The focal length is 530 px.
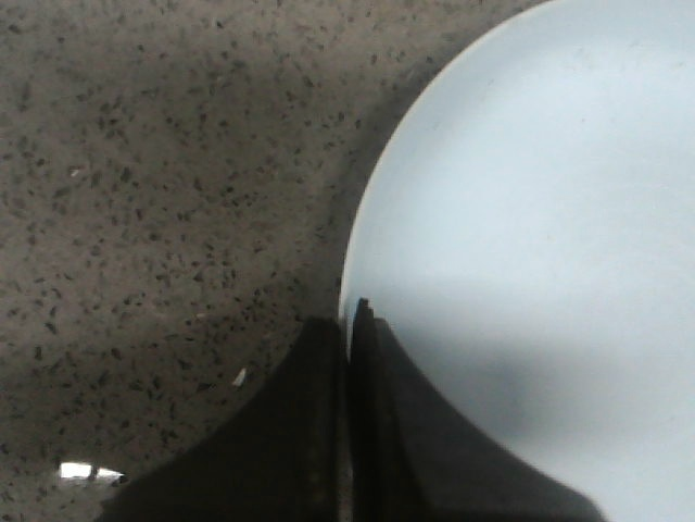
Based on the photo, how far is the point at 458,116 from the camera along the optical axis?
0.511ft

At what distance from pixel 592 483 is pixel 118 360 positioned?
0.437 feet

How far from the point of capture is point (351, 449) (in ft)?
0.342

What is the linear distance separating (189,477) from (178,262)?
0.276 ft

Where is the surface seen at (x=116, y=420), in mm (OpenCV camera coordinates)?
(-57, 45, 131)

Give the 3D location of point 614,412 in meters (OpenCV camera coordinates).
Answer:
(0.077, 0.051, 0.156)

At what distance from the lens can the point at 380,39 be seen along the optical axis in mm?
159

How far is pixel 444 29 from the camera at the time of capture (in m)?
0.163

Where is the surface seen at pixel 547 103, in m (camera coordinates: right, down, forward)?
(0.059, -0.040, 0.160)

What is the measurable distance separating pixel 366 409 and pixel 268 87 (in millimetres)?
95

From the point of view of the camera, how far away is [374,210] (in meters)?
0.150

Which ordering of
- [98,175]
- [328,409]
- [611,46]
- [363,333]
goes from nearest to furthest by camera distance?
1. [328,409]
2. [363,333]
3. [98,175]
4. [611,46]

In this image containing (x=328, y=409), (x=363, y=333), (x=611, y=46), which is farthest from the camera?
(x=611, y=46)

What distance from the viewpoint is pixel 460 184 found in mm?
155

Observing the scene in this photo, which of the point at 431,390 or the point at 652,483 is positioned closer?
the point at 431,390

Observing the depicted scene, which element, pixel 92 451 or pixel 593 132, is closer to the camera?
pixel 92 451

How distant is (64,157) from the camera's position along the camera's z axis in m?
0.138

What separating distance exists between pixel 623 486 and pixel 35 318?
165 mm

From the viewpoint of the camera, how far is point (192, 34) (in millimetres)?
148

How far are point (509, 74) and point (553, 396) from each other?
9.4 centimetres

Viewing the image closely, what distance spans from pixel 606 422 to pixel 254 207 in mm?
118

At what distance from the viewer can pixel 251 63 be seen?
15.0cm

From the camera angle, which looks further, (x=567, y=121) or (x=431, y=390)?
(x=567, y=121)
